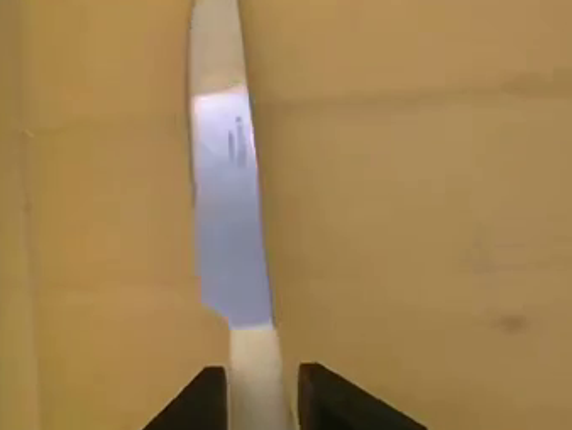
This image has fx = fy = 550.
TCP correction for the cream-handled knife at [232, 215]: left 0.4 cm, up 2.8 cm
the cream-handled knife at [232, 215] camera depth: 12.6 cm
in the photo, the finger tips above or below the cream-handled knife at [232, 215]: below
